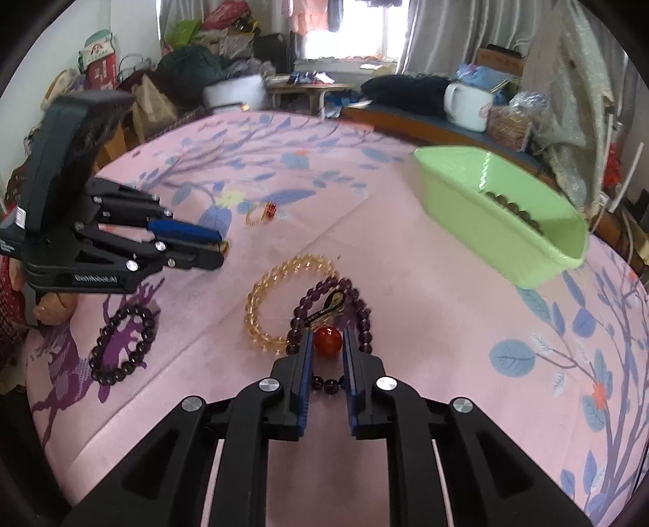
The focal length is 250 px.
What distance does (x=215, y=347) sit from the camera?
0.429 ft

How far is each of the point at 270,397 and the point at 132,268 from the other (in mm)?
104

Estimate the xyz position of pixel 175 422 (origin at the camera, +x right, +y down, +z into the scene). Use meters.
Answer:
(-0.045, 0.043, 0.054)

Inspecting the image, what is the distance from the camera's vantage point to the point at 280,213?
21.3 cm

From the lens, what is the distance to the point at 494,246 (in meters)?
0.158

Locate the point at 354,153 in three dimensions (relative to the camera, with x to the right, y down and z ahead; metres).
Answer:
(0.038, -0.172, 0.314)

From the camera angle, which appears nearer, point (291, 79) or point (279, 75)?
point (291, 79)

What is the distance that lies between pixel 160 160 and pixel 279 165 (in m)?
0.267

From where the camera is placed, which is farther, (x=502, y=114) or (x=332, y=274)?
(x=502, y=114)

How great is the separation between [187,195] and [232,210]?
8.4 cm

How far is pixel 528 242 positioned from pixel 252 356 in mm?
188

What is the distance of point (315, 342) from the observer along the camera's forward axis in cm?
12.7

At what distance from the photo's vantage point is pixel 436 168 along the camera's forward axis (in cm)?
16.8

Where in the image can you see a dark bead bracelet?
(122, 345)

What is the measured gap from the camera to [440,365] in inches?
4.80

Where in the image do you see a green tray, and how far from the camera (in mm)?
(499, 227), 143 mm

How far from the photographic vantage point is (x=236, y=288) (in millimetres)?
159

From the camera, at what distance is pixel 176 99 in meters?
1.099

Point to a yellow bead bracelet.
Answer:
[255,303]

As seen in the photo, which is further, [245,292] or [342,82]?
[342,82]

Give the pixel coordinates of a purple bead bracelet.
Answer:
(357,304)
